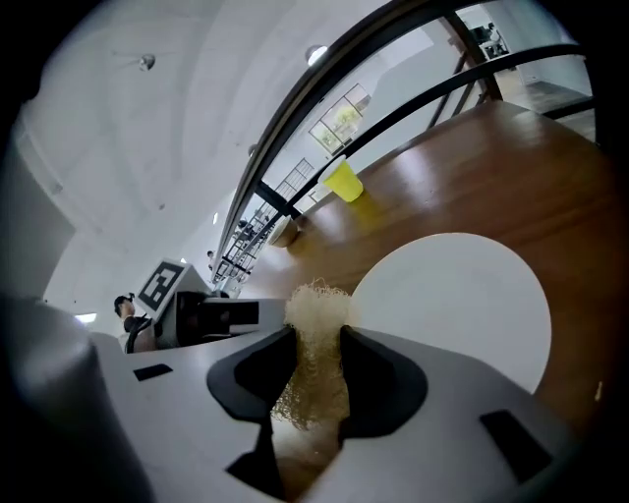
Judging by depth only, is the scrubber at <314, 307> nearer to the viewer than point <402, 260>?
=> Yes.
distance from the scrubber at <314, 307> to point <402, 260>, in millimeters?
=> 99 millimeters.
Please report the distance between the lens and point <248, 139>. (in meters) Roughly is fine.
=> 3.74 meters.
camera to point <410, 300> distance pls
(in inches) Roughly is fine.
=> 5 inches.
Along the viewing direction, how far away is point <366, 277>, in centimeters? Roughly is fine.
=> 15 centimeters.
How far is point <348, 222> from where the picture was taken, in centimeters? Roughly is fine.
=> 27 centimeters.
